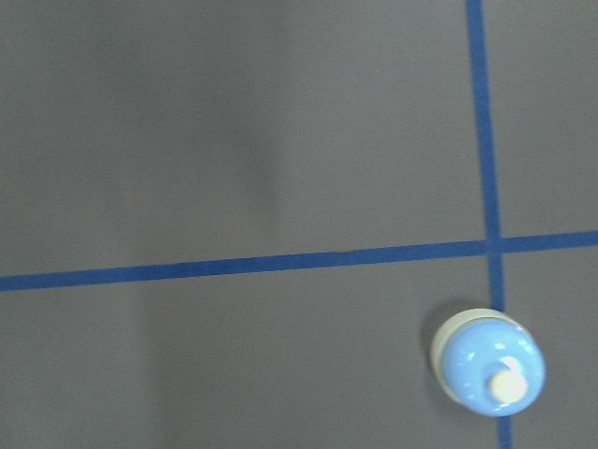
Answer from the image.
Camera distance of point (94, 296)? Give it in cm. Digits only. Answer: 30.3
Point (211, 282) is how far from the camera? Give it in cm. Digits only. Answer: 30.2
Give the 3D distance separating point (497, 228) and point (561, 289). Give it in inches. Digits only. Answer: 2.4
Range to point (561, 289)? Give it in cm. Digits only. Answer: 29.8
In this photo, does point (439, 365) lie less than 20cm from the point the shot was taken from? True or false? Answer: false
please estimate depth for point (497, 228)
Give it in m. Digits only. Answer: 0.295
